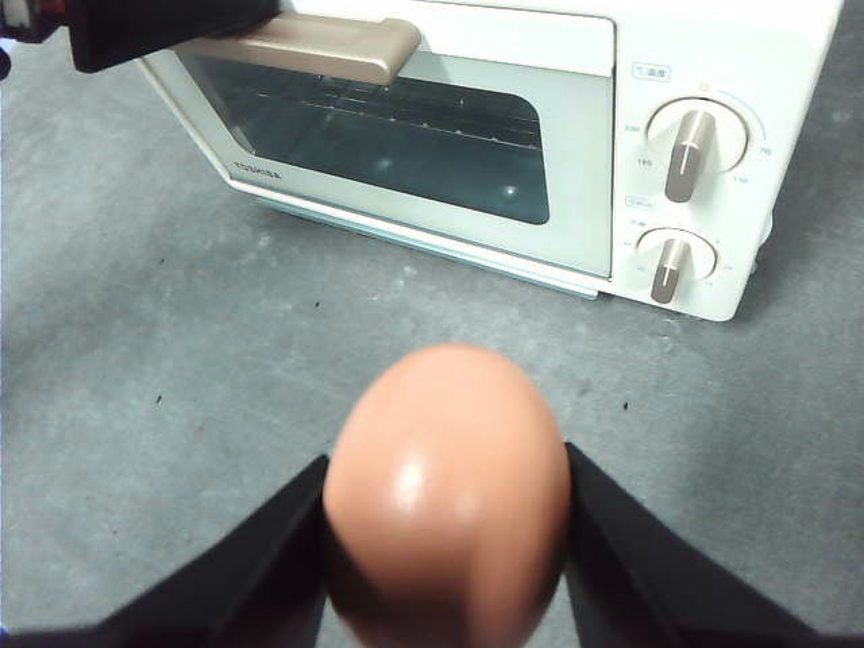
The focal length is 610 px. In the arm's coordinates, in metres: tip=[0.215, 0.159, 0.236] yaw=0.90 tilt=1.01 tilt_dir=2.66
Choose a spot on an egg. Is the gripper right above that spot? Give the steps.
Egg: pixel (446, 486)
Spot straight below the gripper: (447, 468)
Error right in the image ~ 0.007 m
Error up in the image ~ -0.016 m
Image right, in the arm's axes = (cos(yaw), sin(yaw)) = (cos(0.90), sin(0.90)) = (0.622, 0.783)
Image up, in the arm's axes = (-sin(yaw), cos(yaw)) = (-0.783, 0.622)
Move = error right * image right + error up * image up = 0.007 * (0.622, 0.783) + (-0.016) * (-0.783, 0.622) = (0.017, -0.004) m
Goal = tip + move = (0.215, 0.159) + (0.017, -0.004) = (0.232, 0.155) m
Length of the move = sqrt(0.017**2 + (-0.004)**2) = 0.017 m
Lined up (within 0.02 m)? 0.017 < 0.02, so yes
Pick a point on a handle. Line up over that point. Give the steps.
Handle: pixel (312, 53)
Spot straight below the gripper: (447, 468)
Error right in the image ~ -0.060 m
Error up in the image ~ 0.186 m
Image right, in the arm's axes = (cos(yaw), sin(yaw)) = (cos(0.90), sin(0.90)) = (0.622, 0.783)
Image up, in the arm's axes = (-sin(yaw), cos(yaw)) = (-0.783, 0.622)
Move = error right * image right + error up * image up = -0.060 * (0.622, 0.783) + 0.186 * (-0.783, 0.622) = (-0.183, 0.069) m
Goal = tip + move = (0.215, 0.159) + (-0.183, 0.069) = (0.032, 0.228) m
Length of the move = sqrt((-0.183)**2 + 0.069**2) = 0.196 m
Already lined up (within 0.02 m)? 0.196 >= 0.02, so no
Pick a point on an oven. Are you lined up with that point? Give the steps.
Oven: pixel (540, 135)
Spot straight below the gripper: (447, 468)
Error right in the image ~ 0.023 m
Error up in the image ~ 0.183 m
Image right, in the arm's axes = (cos(yaw), sin(yaw)) = (cos(0.90), sin(0.90)) = (0.622, 0.783)
Image up, in the arm's axes = (-sin(yaw), cos(yaw)) = (-0.783, 0.622)
Move = error right * image right + error up * image up = 0.023 * (0.622, 0.783) + 0.183 * (-0.783, 0.622) = (-0.129, 0.132) m
Goal = tip + move = (0.215, 0.159) + (-0.129, 0.132) = (0.086, 0.291) m
Length of the move = sqrt((-0.129)**2 + 0.132**2) = 0.185 m
Lined up (within 0.02 m)? 0.185 >= 0.02, so no
